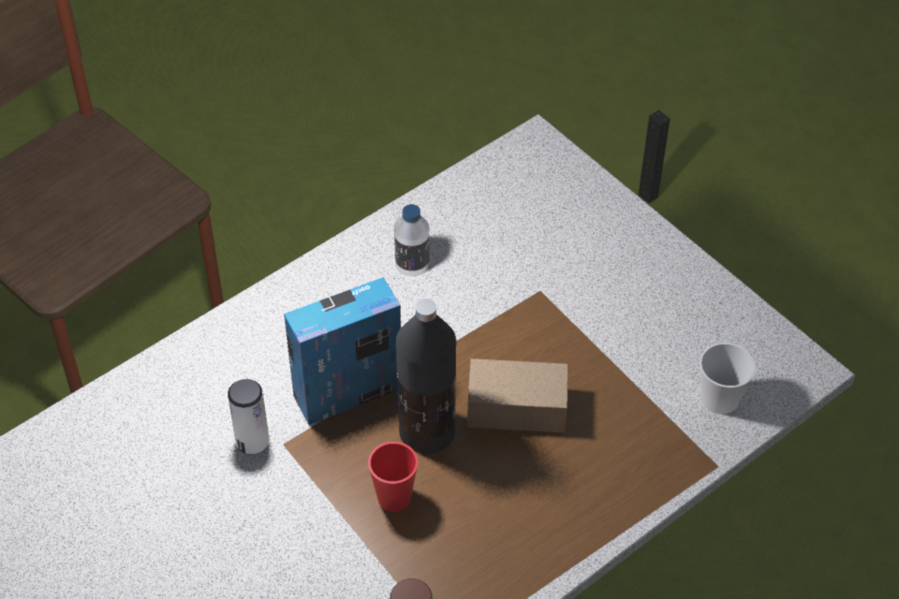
Checking the point at (780, 445) against the point at (337, 243), the farther from the camera turns out to be the point at (780, 445).
The point at (755, 51) and the box seen at (344, 349) sit about 2.24 meters from each other.
From the lens, the point at (536, 38) is about 4.39 meters away.
The range from the camera to the bottle seen at (426, 380) is 2.40 meters.
The Euclidean distance from the bottle seen at (426, 380) to the point at (780, 445) measures 1.41 meters.
Seen from the camera, the box seen at (344, 349) lies at a depth of 2.48 meters.
The point at (305, 412) sits 2.57 meters from the camera.
